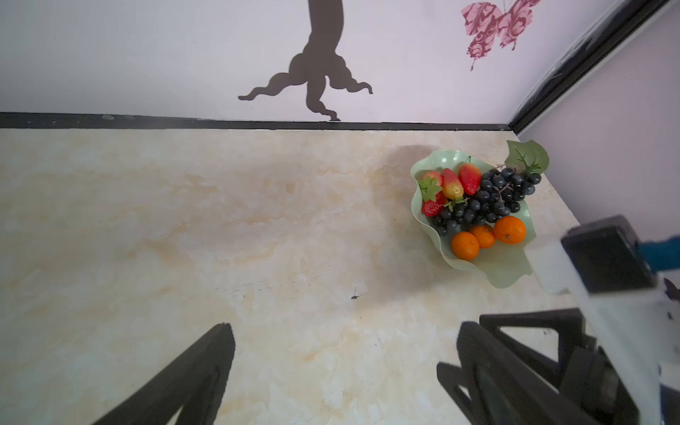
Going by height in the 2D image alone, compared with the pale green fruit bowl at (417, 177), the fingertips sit lower.
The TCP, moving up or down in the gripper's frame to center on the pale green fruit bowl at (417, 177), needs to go 2.1 inches down.
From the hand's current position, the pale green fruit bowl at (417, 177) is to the right.
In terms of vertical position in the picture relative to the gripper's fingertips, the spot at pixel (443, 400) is further down.
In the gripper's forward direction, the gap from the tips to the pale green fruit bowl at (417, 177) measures 11.8 inches.
